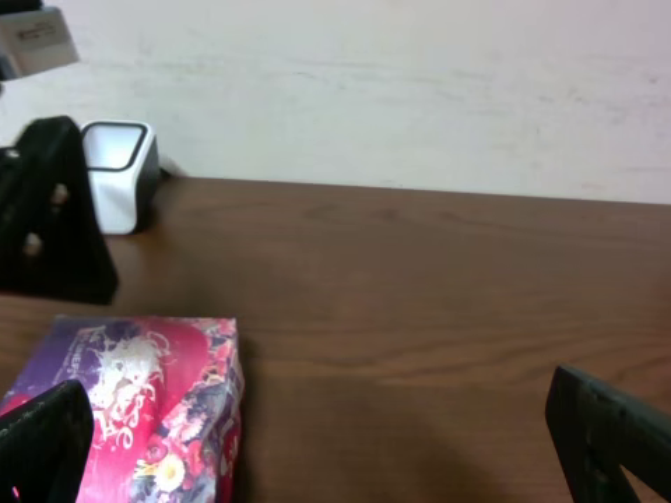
Input: How much farther away does pixel (502, 190) sit than pixel (31, 281)?
Output: 47.2 cm
Input: Distance from camera to pixel (583, 97): does it exceed 30 cm? Return a boolean.
Output: true
Input: How far apart are pixel (31, 281) and pixel (583, 97) in real space, point to point?
Output: 59.8 cm
Input: Compute the depth of pixel (355, 83) in camera coordinates.
Output: 53.0 cm
Input: For this image, determine the depth of pixel (246, 266).
Output: 43.0 cm
